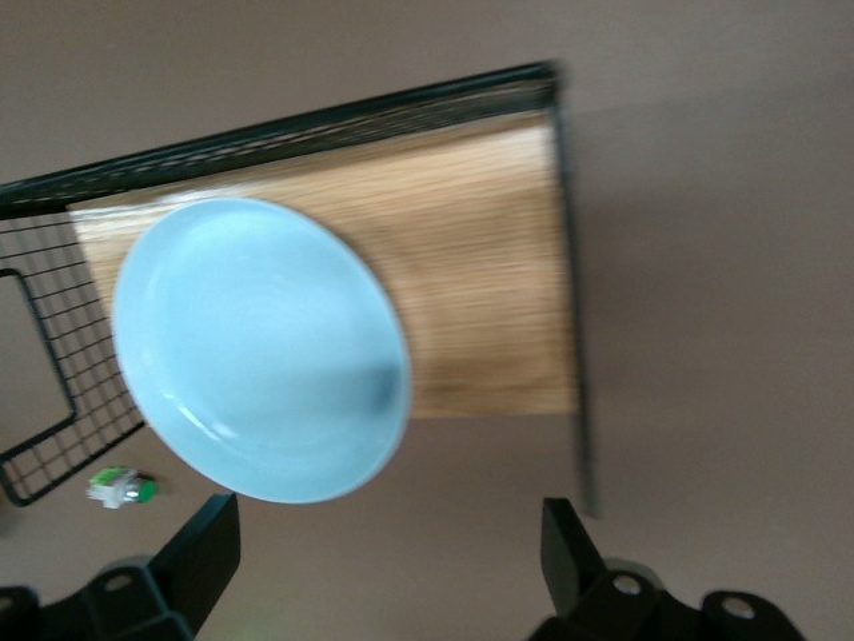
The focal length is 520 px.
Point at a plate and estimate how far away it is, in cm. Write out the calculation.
Position in the image: (259, 337)
Endpoints: (151, 229), (374, 473)
Span in pixels = sqrt((374 - 151)^2 + (473 - 229)^2) = 331 px
True span: about 19.0 cm
Distance from the camera = focal length * true span / span in pixels = 520 * 19.0 / 331 = 29.8 cm
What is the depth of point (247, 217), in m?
0.288
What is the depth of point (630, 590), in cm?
10.2
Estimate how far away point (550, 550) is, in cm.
13.8
